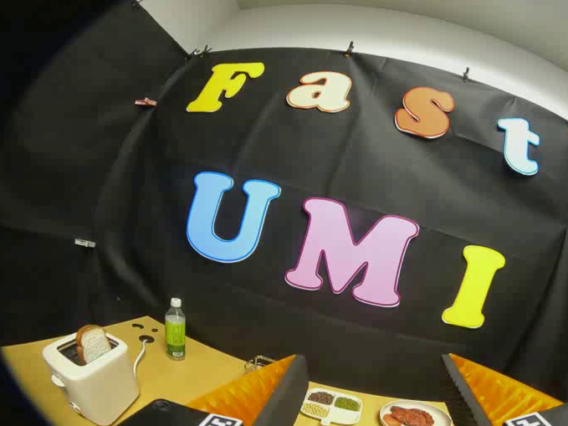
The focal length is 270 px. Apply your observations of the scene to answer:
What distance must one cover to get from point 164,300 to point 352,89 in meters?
1.118

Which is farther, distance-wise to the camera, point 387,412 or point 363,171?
point 363,171

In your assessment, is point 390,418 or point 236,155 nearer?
point 390,418

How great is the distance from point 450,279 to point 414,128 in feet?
1.956

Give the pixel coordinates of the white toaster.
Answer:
[92,382]

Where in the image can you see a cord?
[140, 356]

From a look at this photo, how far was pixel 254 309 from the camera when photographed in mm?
834

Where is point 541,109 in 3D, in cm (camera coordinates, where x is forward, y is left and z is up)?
(69.1, -98.0, 57.9)

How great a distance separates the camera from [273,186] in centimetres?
89.1

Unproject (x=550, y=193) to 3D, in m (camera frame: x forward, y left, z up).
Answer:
(0.634, -0.912, 0.127)

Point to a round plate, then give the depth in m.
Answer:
[416,421], 0.431 m

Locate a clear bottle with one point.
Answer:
(175, 329)

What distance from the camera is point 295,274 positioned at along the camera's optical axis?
81.7 cm

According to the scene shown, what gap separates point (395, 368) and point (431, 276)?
14.49 inches

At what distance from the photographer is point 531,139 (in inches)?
26.91

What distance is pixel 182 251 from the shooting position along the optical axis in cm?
94.4

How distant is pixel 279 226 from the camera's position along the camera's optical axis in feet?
2.823

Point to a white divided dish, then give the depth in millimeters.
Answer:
(332,407), 530 millimeters

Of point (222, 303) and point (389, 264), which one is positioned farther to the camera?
point (222, 303)

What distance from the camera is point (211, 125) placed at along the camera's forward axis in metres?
1.016

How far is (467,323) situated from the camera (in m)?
0.648

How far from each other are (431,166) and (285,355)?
2.776 feet
